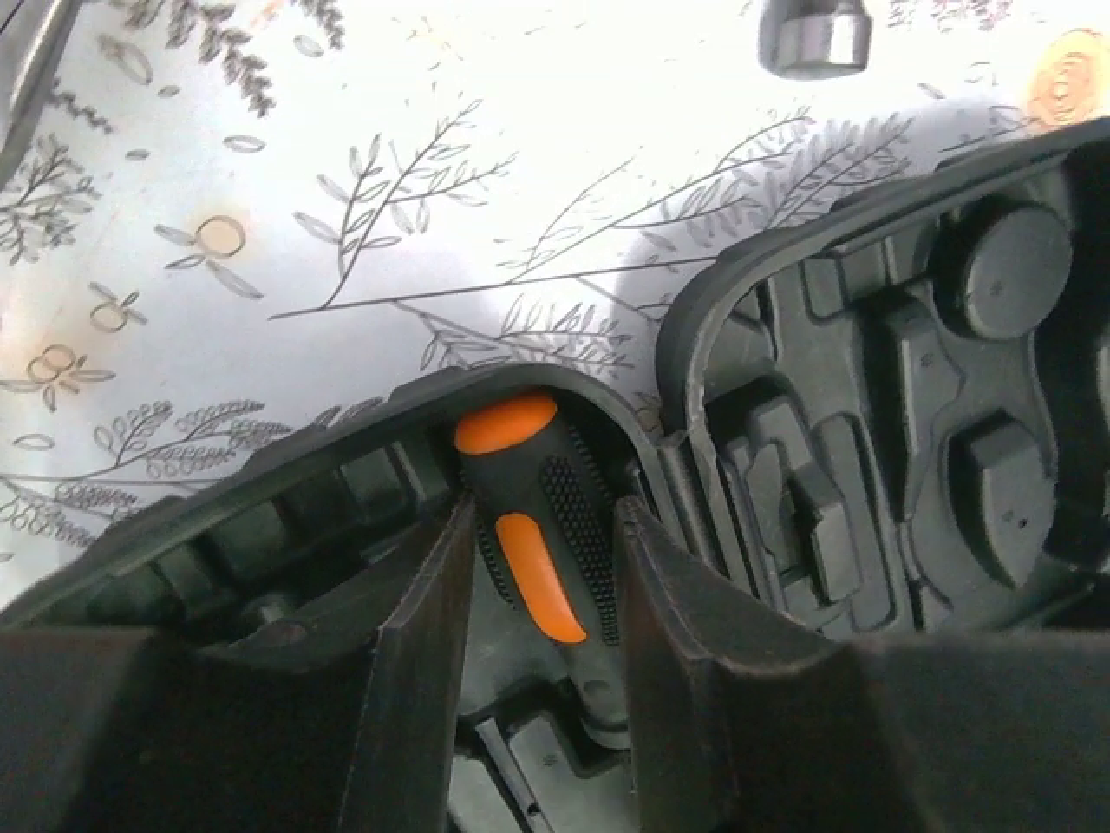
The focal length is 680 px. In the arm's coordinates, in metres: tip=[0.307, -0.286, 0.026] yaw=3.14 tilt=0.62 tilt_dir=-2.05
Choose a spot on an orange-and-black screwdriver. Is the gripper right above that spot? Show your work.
Orange-and-black screwdriver: pixel (529, 469)
Spot straight below the gripper: (541, 509)
Offset right in the image ≈ -0.005 m
Offset up in the image ≈ 0.013 m
Image right, in the arm's axes = (cos(yaw), sin(yaw)) = (cos(3.14), sin(3.14)) = (-1.000, 0.002)
Image up, in the arm's axes = (-sin(yaw), cos(yaw)) = (-0.002, -1.000)
Move = offset right × image right + offset up × image up = -0.005 × (-1.000, 0.002) + 0.013 × (-0.002, -1.000) = (0.005, -0.013) m
Goal = tip + move = (0.307, -0.286) + (0.005, -0.013) = (0.312, -0.299) m
Length of the move = √(0.005² + (-0.013)²) = 0.014 m
Lined up (within 0.02 m)? 0.014 < 0.02, so yes
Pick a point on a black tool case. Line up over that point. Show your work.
Black tool case: pixel (880, 452)
Spot straight below the gripper: (541, 509)
Offset right in the image ≈ 0.099 m
Offset up in the image ≈ -0.001 m
Image right, in the arm's axes = (cos(yaw), sin(yaw)) = (cos(3.14), sin(3.14)) = (-1.000, 0.002)
Image up, in the arm's axes = (-sin(yaw), cos(yaw)) = (-0.002, -1.000)
Move = offset right × image right + offset up × image up = 0.099 × (-1.000, 0.002) + (-0.001) × (-0.002, -1.000) = (-0.099, 0.001) m
Goal = tip + move = (0.307, -0.286) + (-0.099, 0.001) = (0.208, -0.285) m
Length of the move = √((-0.099)² + 0.001²) = 0.099 m
Lined up already (within 0.02 m)? 0.099 ≥ 0.02, so no
